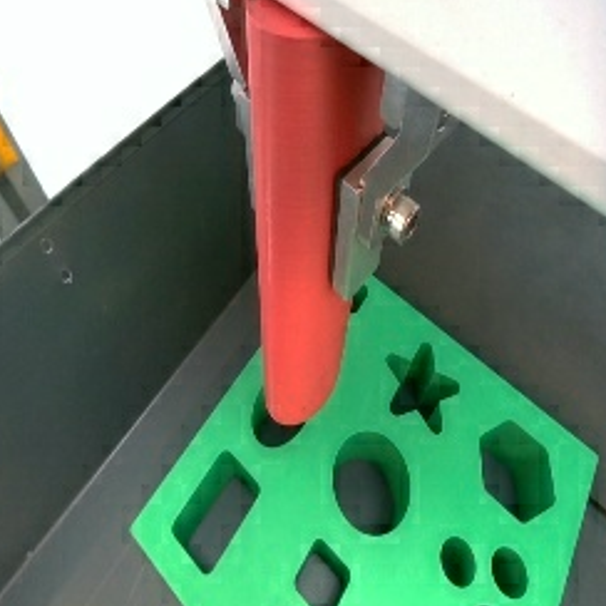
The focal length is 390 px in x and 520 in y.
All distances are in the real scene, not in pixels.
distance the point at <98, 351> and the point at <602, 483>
390 mm
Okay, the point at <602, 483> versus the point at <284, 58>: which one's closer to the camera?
The point at <284, 58>
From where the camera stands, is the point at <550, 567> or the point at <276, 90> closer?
The point at <276, 90>
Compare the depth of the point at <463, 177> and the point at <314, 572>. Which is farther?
The point at <463, 177>
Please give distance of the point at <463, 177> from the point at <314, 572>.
260 mm
